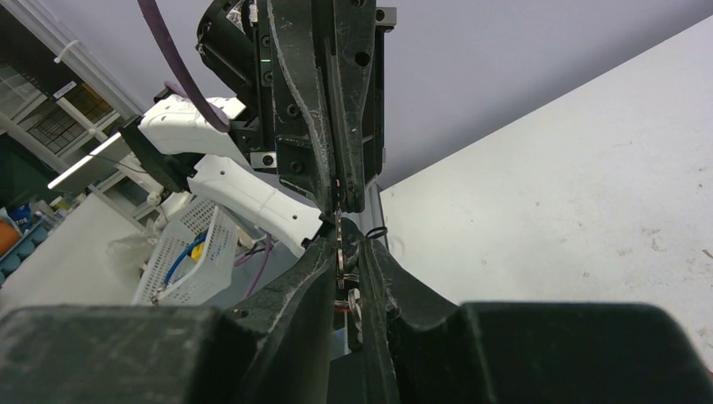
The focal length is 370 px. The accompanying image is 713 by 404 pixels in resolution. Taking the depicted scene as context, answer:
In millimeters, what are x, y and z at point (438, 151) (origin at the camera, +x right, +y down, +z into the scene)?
(179, -106, 775)

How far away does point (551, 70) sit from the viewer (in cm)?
68.4

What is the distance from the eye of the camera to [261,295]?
87mm

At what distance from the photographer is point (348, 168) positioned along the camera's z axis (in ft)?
0.480

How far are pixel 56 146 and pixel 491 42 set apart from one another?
2.941 metres

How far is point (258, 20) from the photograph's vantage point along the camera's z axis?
0.194m

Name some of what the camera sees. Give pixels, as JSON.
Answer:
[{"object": "key", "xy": [340, 248]}]

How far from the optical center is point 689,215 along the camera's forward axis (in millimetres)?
404

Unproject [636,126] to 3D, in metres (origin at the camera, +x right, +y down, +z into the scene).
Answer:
(0.415, -0.110, 0.530)

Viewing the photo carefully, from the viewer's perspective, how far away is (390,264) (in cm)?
11.1

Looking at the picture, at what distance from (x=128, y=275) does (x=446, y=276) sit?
2560 mm

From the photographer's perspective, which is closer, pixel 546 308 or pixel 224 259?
pixel 546 308

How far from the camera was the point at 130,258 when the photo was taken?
2495 millimetres

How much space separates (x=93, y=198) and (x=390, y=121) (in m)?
2.598

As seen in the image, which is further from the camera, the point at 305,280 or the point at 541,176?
the point at 541,176

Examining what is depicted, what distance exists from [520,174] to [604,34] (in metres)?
0.319

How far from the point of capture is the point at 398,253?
2.048 ft

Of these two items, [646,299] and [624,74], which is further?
[624,74]
